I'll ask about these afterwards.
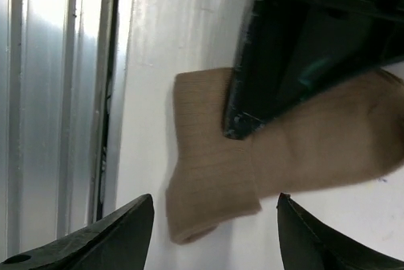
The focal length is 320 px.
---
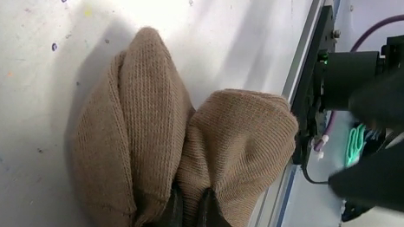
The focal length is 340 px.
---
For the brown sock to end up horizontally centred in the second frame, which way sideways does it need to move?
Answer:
right
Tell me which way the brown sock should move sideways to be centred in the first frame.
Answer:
left
